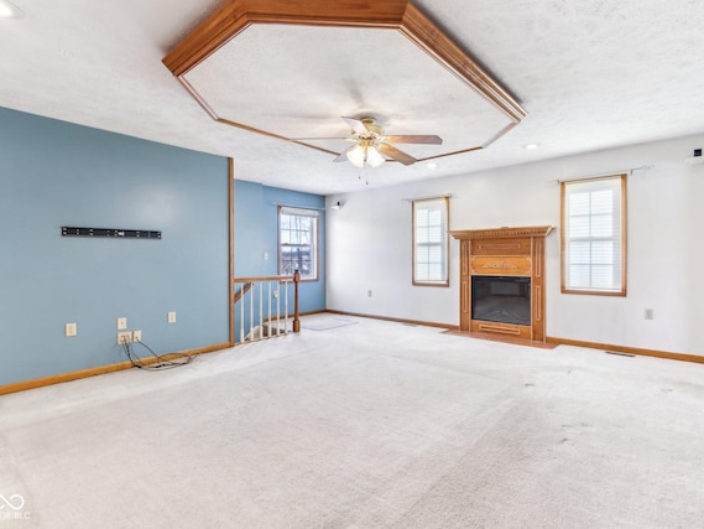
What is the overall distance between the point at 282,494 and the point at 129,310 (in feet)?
10.4

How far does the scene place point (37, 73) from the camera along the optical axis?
277 cm

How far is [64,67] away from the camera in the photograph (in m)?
2.68

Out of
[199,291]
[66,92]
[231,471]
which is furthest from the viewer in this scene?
[199,291]

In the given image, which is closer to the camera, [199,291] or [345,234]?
[199,291]

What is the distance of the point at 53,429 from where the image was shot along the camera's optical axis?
263 cm

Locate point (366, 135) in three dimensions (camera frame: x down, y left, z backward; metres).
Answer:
(-1.14, -0.14, -3.28)

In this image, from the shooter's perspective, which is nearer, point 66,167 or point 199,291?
point 66,167

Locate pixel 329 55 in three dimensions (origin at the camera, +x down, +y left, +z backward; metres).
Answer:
(-1.30, 0.13, -2.31)

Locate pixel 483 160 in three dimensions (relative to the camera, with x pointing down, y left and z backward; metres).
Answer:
(-1.42, -1.81, -4.99)

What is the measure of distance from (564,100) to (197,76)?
9.56 ft

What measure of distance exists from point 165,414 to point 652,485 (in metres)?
3.09

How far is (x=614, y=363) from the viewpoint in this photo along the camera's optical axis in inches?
154

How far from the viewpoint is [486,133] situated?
3.77 metres

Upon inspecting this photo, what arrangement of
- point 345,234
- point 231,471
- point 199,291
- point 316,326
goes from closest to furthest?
point 231,471
point 199,291
point 316,326
point 345,234

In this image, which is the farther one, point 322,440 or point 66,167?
point 66,167

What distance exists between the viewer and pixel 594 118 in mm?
3448

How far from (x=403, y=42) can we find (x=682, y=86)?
93.3 inches

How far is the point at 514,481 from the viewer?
188 cm

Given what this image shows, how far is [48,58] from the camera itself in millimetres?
2558

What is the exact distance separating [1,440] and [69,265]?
1768 millimetres

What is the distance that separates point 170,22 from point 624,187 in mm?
4876

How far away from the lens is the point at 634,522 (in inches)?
61.5
